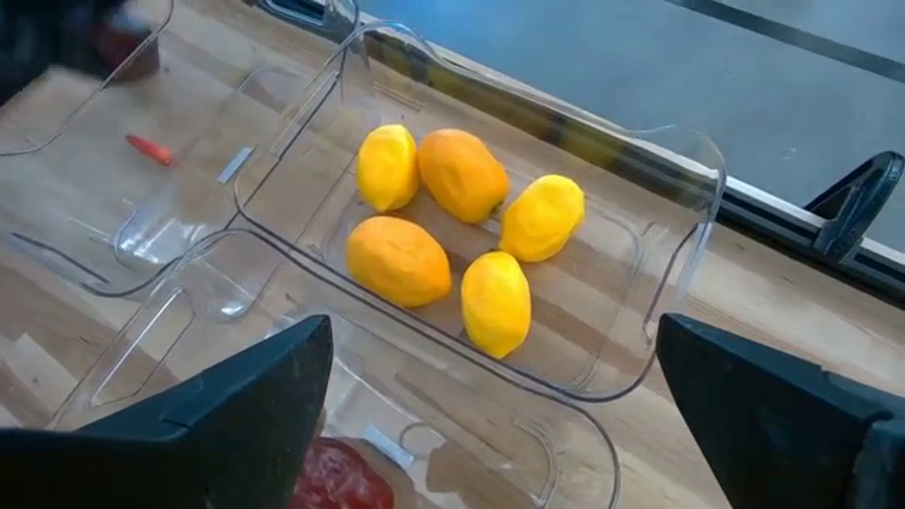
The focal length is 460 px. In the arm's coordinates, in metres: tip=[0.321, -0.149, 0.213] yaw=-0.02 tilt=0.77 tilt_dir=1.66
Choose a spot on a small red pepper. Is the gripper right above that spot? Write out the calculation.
Small red pepper: at (156, 150)
Going straight down, the gripper lands at: (512, 413)
Offset right in the picture ≈ -0.317 m
Offset up in the picture ≈ 0.226 m
Picture right, in the arm's axes = (cos(yaw), sin(yaw)) = (cos(-0.02), sin(-0.02)) = (1.000, -0.020)
Picture up, in the arm's axes = (-sin(yaw), cos(yaw)) = (0.020, 1.000)
Move = offset right × picture right + offset up × picture up = -0.317 × (1.000, -0.020) + 0.226 × (0.020, 1.000) = (-0.312, 0.232) m
Goal = tip + move = (0.321, -0.149) + (-0.312, 0.232) = (0.009, 0.083) m
Distance to move = √((-0.312)² + 0.232²) = 0.389 m
Lined up (within 0.02 m)? 0.389 ≥ 0.02, so no
